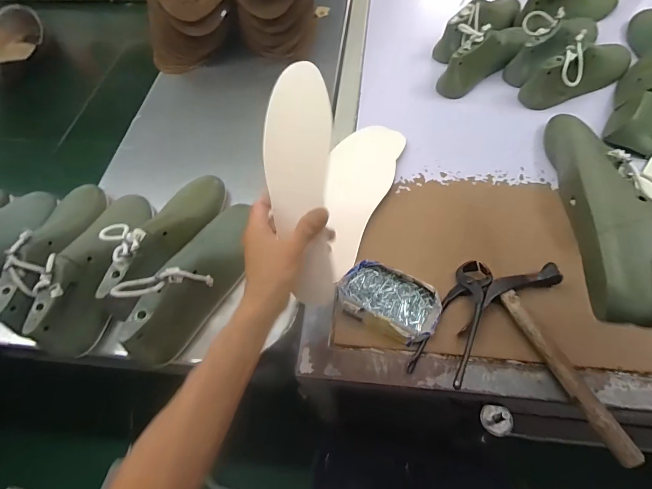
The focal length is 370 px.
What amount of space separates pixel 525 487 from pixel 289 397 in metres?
0.508

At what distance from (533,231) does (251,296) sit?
1.364ft

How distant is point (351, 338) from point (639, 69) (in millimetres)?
722

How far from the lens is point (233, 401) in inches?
13.76

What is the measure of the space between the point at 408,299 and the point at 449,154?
29.3 cm

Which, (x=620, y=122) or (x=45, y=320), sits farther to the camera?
(x=620, y=122)

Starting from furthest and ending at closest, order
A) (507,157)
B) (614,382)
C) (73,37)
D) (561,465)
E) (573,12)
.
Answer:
(73,37)
(573,12)
(561,465)
(507,157)
(614,382)

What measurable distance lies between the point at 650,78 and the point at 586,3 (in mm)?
274

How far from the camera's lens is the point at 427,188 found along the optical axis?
23.16 inches

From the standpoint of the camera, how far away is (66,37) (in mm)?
1135

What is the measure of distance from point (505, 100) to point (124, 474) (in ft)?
2.574

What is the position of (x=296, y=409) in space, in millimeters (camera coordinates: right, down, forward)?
(-54, 302, 673)

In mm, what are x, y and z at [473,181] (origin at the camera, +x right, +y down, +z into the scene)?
(241, -102, 592)

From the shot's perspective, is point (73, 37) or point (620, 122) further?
point (73, 37)

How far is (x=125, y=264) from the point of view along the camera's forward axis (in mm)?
465

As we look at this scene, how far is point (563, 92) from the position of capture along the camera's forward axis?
2.114 ft

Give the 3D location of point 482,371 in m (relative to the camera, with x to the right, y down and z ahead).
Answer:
(0.188, 0.152, 0.436)

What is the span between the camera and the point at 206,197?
1.872ft

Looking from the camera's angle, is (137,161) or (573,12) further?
(573,12)

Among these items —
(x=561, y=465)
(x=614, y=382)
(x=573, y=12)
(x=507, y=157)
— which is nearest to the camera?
(x=614, y=382)

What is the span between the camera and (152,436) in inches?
12.58

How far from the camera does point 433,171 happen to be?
60.9 centimetres

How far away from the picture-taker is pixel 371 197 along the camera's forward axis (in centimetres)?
56.2
